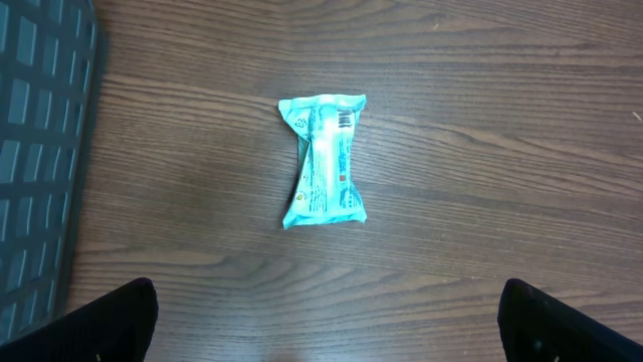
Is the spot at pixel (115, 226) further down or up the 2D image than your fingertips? up
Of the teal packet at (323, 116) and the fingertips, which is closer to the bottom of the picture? the fingertips
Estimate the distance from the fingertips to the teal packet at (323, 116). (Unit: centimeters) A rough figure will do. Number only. 23
